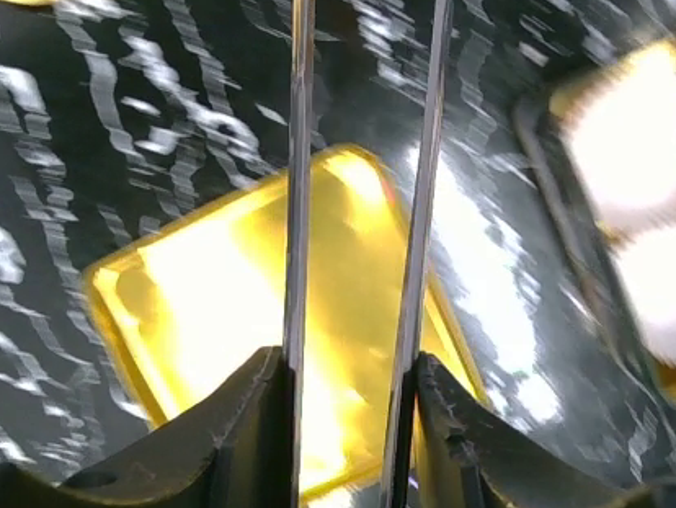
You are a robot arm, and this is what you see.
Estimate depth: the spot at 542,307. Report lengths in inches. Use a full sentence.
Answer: From the viewpoint of this photo, the spot at 542,307 is 14.2 inches away.
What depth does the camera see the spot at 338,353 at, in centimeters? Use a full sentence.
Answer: The estimated depth of the spot at 338,353 from the camera is 36.3 centimeters.
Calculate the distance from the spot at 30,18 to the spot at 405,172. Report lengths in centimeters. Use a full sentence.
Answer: The distance of the spot at 30,18 from the spot at 405,172 is about 21.2 centimeters.
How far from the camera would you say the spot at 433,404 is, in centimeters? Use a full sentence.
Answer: From where the picture was taken, the spot at 433,404 is about 11.1 centimeters away.
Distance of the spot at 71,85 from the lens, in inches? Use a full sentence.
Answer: From where the picture was taken, the spot at 71,85 is about 13.5 inches away.
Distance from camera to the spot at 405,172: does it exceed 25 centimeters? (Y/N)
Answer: Y
